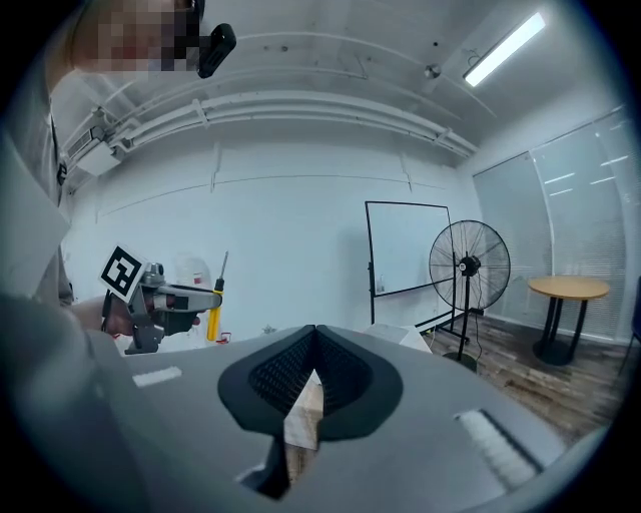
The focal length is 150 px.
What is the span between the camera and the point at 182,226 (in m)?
1.33

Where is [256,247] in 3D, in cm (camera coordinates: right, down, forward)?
(-62.2, -5.7, 144.1)

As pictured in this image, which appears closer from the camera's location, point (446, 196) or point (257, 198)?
point (257, 198)

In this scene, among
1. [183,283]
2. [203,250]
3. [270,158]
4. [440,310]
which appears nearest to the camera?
[183,283]

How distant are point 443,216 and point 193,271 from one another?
2.69m

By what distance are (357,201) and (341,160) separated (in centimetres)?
54.9

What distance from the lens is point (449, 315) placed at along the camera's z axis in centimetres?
173.2

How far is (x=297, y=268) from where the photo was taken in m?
1.49

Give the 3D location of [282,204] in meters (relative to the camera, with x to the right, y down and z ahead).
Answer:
(-0.378, -0.504, 1.500)

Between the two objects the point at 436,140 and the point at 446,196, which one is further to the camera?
the point at 446,196

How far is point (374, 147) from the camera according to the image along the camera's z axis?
1.71 metres

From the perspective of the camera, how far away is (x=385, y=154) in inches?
68.15

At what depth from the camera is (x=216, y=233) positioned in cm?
138.7

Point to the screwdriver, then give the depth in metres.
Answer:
(212, 326), 0.221 metres

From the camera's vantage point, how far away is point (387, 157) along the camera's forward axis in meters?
1.73

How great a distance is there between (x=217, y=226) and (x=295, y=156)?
1.16 m

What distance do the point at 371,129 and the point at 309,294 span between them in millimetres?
2327

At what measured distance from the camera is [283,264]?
1471mm
